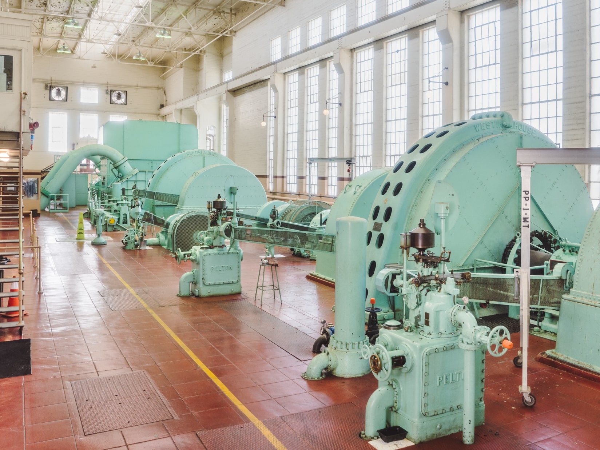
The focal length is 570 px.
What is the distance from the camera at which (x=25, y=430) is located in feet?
16.3

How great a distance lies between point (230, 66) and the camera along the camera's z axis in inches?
1390

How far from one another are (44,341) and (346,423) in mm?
4682

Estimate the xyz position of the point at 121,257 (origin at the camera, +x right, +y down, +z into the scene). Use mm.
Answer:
(-4837, 879, 15594)

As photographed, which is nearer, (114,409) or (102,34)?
(114,409)

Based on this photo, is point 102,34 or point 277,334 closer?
point 277,334

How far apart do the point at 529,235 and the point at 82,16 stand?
2564 cm

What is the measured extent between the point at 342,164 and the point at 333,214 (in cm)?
1129

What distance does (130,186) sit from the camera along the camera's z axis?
24575 mm

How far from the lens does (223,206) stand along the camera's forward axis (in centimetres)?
1018

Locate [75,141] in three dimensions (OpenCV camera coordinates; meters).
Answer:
(-15.53, -5.79, 39.91)

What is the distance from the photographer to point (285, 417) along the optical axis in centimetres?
518

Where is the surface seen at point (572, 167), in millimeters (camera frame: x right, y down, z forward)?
(4395, -921, 8949)

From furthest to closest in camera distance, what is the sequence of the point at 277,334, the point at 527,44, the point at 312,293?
the point at 527,44 → the point at 312,293 → the point at 277,334

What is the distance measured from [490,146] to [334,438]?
5083 mm

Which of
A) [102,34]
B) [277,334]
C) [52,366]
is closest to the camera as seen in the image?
[52,366]

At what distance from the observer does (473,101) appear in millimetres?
16480

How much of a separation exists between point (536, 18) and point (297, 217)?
812 cm

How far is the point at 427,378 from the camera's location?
4622 mm

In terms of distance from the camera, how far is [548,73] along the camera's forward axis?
14059 mm

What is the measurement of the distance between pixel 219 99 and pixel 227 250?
2675 centimetres

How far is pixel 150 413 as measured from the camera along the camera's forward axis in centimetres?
531
